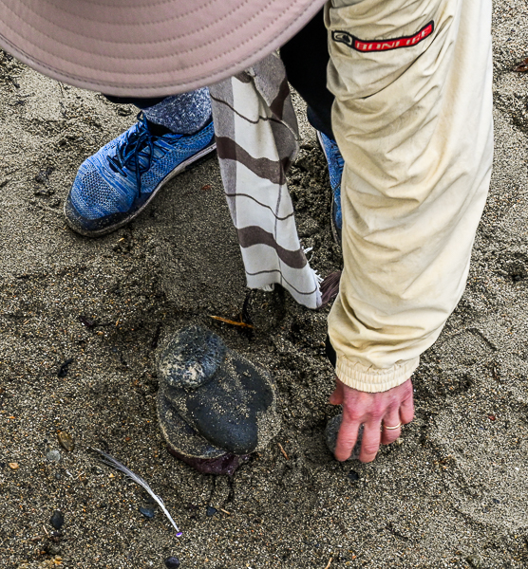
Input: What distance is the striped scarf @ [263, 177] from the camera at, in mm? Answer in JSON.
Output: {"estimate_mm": 1170}
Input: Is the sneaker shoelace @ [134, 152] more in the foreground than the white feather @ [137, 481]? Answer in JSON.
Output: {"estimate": false}
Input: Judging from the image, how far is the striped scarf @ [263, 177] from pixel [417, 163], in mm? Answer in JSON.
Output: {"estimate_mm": 319}
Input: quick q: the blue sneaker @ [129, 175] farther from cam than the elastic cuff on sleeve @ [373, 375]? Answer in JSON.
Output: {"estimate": true}
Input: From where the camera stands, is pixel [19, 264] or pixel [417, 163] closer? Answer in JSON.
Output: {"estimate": "pixel [417, 163]"}
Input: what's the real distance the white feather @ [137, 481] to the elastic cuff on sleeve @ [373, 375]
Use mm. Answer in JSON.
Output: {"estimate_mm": 368}
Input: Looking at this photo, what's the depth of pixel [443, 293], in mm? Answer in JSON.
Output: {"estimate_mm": 966}
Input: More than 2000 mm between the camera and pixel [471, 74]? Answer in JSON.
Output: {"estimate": false}
